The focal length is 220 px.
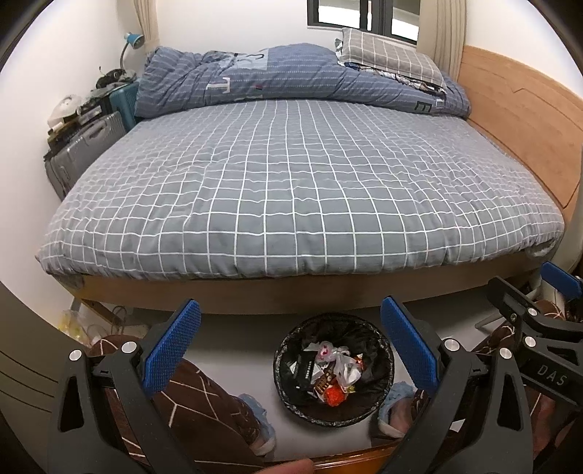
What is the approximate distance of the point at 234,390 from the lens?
0.599 m

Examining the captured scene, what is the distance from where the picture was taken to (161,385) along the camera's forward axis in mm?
63

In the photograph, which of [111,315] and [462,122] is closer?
[111,315]

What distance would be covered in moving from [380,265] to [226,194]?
0.305 meters

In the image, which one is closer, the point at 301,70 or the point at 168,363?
the point at 168,363

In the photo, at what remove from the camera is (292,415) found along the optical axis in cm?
54.3

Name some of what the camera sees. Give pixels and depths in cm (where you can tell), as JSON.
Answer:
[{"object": "wooden headboard", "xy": [517, 120]}, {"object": "grey checked sheet", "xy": [292, 182], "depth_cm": 44.0}, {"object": "blue duvet", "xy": [284, 77], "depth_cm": 85.9}, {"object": "black liner", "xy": [379, 368], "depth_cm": 45.1}]

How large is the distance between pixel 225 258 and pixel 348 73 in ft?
3.511

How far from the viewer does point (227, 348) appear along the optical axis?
2.304 feet

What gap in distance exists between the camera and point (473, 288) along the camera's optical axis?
0.788 meters

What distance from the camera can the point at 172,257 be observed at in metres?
0.352

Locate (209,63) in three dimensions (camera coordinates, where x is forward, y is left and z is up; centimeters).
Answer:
(87.5, 43.0, 94.5)

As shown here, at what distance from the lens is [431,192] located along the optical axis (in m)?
0.421

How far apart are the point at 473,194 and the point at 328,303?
47.3 cm

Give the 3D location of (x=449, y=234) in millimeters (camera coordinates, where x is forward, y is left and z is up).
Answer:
(359, -313, 11)

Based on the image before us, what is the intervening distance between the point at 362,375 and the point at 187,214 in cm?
59.3

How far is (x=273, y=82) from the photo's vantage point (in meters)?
0.876

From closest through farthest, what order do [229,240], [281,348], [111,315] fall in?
[229,240], [281,348], [111,315]
